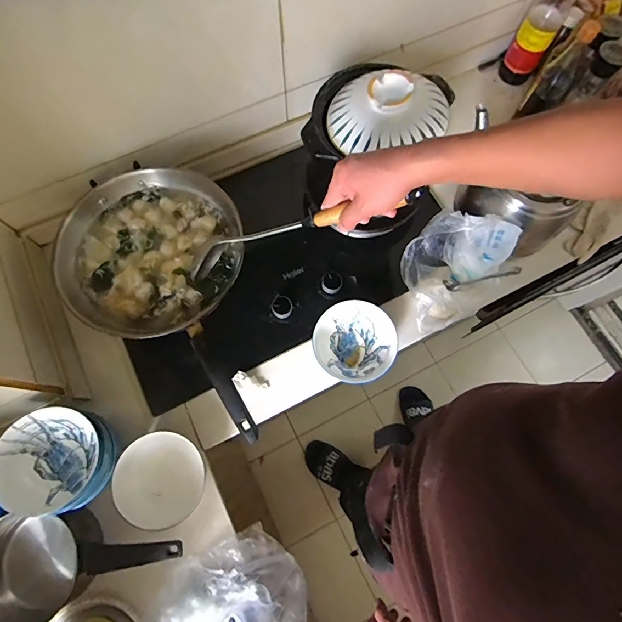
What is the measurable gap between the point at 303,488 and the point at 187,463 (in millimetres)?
907

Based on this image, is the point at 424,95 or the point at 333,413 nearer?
the point at 424,95

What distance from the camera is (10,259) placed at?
70.0 centimetres

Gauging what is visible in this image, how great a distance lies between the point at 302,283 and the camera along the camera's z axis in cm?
81.9

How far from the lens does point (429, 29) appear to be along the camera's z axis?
0.83 meters

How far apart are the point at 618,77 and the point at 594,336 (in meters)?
1.14

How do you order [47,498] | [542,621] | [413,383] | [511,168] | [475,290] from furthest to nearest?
[413,383]
[475,290]
[47,498]
[511,168]
[542,621]

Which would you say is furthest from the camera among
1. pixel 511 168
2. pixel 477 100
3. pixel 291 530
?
pixel 291 530

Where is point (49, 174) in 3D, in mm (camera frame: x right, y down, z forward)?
(-522, -273, 767)

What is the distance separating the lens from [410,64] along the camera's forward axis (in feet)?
2.90

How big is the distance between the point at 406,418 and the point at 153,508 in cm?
109.4

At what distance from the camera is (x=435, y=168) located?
15.76 inches

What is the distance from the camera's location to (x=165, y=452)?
2.156 feet

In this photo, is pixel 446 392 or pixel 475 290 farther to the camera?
pixel 446 392

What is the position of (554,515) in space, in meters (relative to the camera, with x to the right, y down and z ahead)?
(0.146, 0.123, 0.230)

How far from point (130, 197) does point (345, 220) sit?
1.538ft

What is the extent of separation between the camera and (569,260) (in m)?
0.86

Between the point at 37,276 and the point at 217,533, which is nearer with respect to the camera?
the point at 217,533

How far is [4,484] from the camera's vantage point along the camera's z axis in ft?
1.83

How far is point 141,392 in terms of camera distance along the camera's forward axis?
2.406ft

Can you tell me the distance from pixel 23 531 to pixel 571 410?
2.601ft

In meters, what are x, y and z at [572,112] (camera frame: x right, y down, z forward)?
(0.237, -0.180, 0.347)

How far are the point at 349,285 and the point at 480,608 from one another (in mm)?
661
